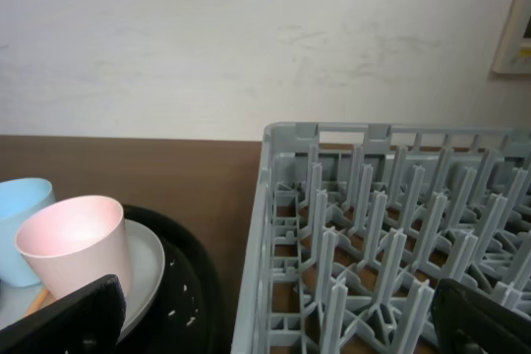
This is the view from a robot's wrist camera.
[INFO] offset to the pale round plate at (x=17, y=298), gripper frame (millimeters; positive means left and down and forward): (234, 149, 142)
